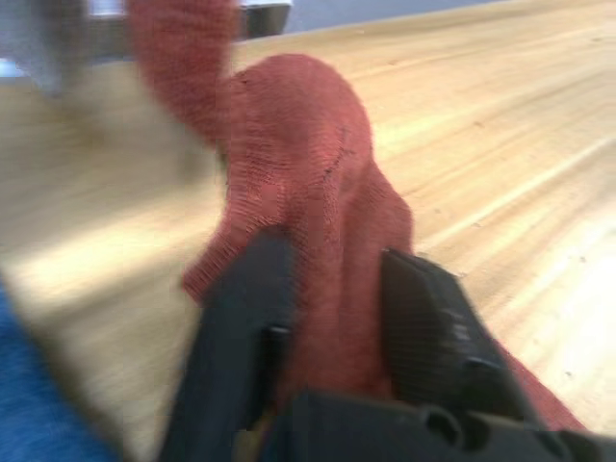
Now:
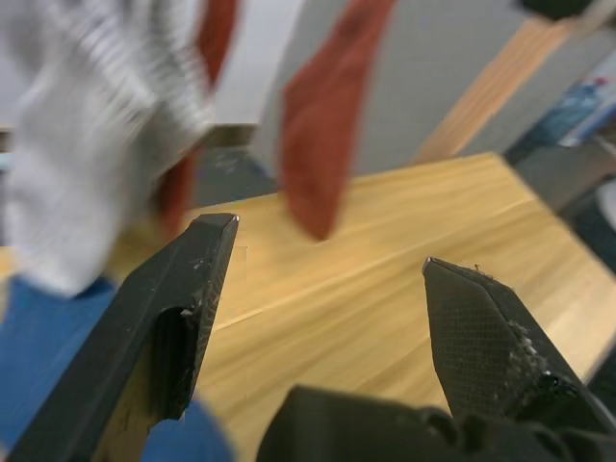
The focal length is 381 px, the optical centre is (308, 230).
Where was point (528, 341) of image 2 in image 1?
on the gripper
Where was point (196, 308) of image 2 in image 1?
on the gripper
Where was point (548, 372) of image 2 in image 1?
on the gripper
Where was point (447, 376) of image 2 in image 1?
on the gripper
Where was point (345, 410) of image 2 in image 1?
on the gripper
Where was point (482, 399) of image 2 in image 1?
on the gripper
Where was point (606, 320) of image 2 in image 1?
out of view
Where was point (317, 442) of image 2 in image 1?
on the gripper
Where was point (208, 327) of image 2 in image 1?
on the gripper
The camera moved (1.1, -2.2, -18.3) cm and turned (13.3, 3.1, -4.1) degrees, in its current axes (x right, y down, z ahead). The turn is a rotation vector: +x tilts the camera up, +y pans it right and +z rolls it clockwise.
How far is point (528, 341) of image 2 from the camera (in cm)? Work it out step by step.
Match in image 1: it moves with the camera, so can't triangulate
Depth by eye: about 6.5 cm
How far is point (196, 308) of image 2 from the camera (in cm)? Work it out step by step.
Match in image 1: it moves with the camera, so can't triangulate
Depth by eye: about 6.3 cm
